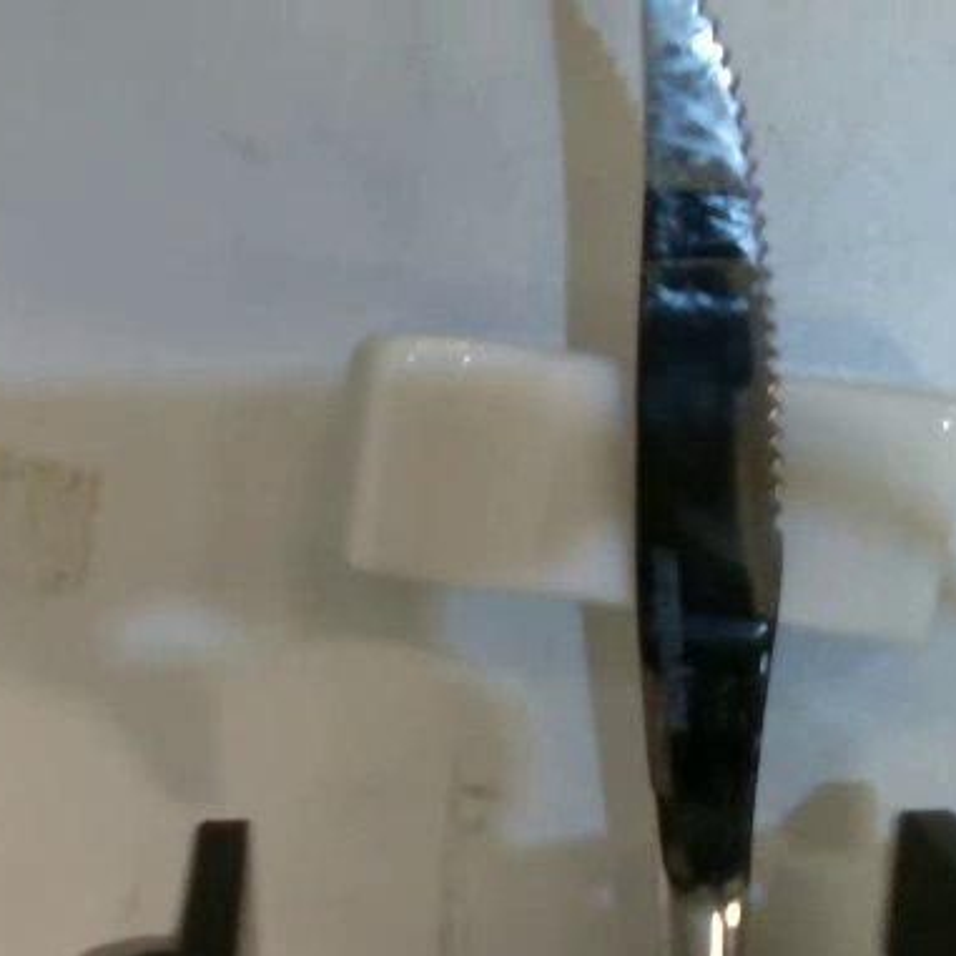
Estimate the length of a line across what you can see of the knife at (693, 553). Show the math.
True size ~ 1.8 cm
Opposite edges: (636, 553), (781, 553)
Size in the image = 781 - 636 = 145 px
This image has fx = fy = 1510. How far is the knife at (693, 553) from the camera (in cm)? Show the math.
Depth = focal length * true size / size in the image = 1510 * 1.8 / 145 = 18.7 cm
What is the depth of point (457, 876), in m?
0.221
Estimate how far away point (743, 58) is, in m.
0.202
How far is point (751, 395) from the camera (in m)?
0.188
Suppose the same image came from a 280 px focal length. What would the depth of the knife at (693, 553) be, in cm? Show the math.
Depth = focal length * true size / size in the image = 280 * 1.8 / 145 = 3.5 cm
